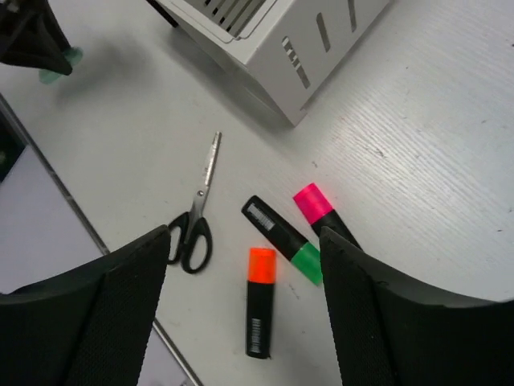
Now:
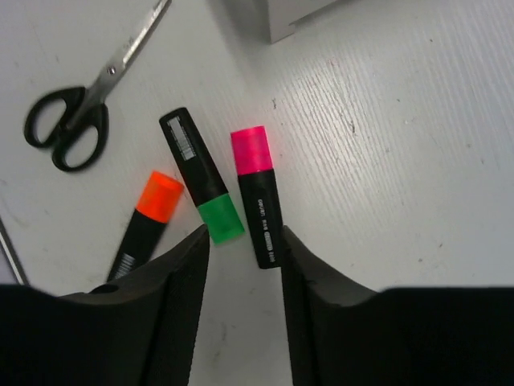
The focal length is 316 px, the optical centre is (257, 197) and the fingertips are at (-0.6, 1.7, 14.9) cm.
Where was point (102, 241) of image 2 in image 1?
[233, 317]
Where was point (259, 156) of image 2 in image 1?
[320, 205]
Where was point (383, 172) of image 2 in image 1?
[422, 174]
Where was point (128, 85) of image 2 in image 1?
[213, 198]
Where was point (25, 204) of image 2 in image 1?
[173, 309]
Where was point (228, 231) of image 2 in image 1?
[319, 270]
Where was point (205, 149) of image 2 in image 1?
[279, 216]
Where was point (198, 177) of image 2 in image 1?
[283, 238]
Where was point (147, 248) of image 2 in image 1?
[266, 307]
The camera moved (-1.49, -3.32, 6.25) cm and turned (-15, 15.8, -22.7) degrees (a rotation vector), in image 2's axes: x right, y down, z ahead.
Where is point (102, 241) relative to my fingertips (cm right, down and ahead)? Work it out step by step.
Match in image 1: (233, 317)
Lens distortion: small
With the camera's turn undone = (233, 317) rotated by (15, -15.8, 22.7) degrees = (117, 200)
Disparity in y = 200 - 241 = -41 px
Pixels from centre = 200 - 197 = 3 px
Depth = (focal length * move down - pixels from centre * move ahead) / disparity = (316 * (-3.32) - 3 * 6.25) / (-41) = (-1049.12 - 18.75) / (-41) = -1067.87 / (-41) = 26.0 cm
Right of the camera = (x - centre x) * depth / focal length = (102 - 257) * 26.0 / 316 = -12.8 cm
Down from the camera = (y - centre y) * depth / focal length = (241 - 197) * 26.0 / 316 = 3.6 cm
From the fingertips = (right, down, depth) - fingertips = (-12.8, 3.6, 26.0) - (-0.6, 1.7, 14.9) = (-12.2, 1.9, 11.1) cm
Between the fingers? no
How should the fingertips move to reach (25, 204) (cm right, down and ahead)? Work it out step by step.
Match in image 1: (173, 309)
Lens distortion: small
With the camera's turn undone = (173, 309) rotated by (15, -15.8, 22.7) degrees = (52, 170)
Disparity in y = 170 - 204 = -34 px
Pixels from centre = 170 - 197 = -27 px
Depth = (focal length * move down - pixels from centre * move ahead) / disparity = (316 * (-3.32) - (-27) * 6.25) / (-34) = (-1049.12 - (-168.75)) / (-34) = -880.37 / (-34) = 25.9 cm
Right of the camera ~ -19.3 cm
Down from the camera ~ 0.6 cm
From the fingertips = (right, down, depth) - fingertips = (-19.3, 0.6, 25.9) - (-0.6, 1.7, 14.9) = (-18.7, -1.1, 11.0) cm
Between the fingers? no
